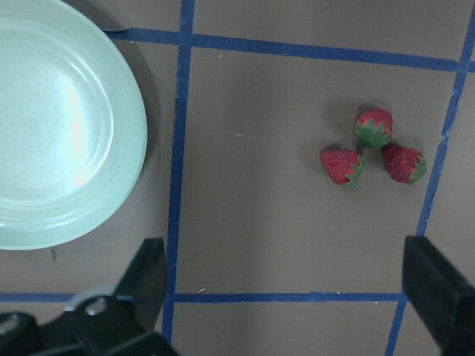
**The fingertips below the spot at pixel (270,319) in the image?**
No

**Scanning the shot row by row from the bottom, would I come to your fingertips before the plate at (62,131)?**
Yes

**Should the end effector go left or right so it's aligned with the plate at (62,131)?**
Left

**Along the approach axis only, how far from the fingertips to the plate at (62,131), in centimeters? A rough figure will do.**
About 15 centimeters

